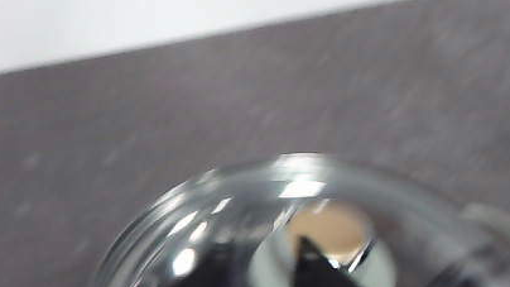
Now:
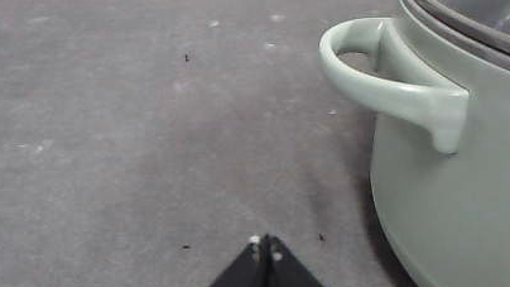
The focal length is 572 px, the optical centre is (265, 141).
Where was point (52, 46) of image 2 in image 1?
out of view
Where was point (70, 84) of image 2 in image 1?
out of view
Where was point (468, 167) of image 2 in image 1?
out of view
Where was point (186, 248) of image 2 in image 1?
out of view
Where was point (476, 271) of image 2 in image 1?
out of view
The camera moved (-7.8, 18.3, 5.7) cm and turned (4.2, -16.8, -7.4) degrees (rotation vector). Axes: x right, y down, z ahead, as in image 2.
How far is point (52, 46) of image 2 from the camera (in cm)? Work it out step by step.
Same point in image 1: out of view, so can't triangulate
Depth by eye ≈ 55.5 cm
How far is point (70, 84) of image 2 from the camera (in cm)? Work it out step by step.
Same point in image 1: out of view, so can't triangulate
Depth by eye ≈ 48.4 cm
